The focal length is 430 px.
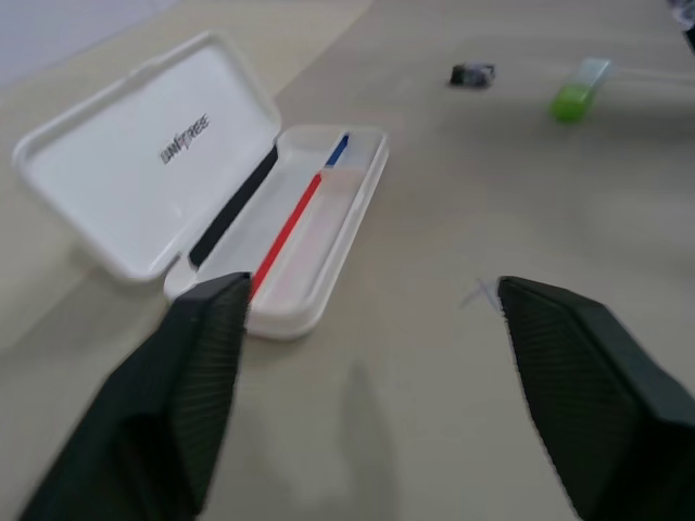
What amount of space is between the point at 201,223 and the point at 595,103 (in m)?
0.315

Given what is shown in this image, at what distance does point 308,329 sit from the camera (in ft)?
0.673

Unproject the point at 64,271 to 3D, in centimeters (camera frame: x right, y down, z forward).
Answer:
(-17.1, 0.4, 25.9)

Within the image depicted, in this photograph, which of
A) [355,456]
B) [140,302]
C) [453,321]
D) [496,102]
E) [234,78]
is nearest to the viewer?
[355,456]

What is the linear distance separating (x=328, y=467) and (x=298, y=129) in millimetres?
270

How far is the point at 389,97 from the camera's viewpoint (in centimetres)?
39.0

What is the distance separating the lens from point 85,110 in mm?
204

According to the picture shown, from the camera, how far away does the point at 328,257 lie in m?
0.229

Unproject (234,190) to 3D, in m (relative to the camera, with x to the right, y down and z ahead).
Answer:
(-0.074, -0.049, 0.285)

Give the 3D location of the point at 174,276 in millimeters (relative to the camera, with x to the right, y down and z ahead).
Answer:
(-93, 6, 234)

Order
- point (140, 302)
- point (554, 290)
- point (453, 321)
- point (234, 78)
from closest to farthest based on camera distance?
point (554, 290), point (453, 321), point (140, 302), point (234, 78)

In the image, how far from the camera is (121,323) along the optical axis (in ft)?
0.722

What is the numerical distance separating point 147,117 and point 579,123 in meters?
0.298

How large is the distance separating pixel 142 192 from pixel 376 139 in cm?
17.5

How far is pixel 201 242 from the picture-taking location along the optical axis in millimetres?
251

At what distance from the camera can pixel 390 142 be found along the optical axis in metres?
0.329

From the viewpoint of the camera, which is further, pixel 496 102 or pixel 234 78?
pixel 496 102

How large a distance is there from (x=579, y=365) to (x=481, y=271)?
15.3 cm

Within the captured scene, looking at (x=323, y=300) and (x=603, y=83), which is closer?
(x=323, y=300)

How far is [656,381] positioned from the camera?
6.0 centimetres

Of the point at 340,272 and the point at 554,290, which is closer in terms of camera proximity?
the point at 554,290

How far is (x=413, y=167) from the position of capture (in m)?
0.298

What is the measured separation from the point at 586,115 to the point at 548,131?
4.1 centimetres
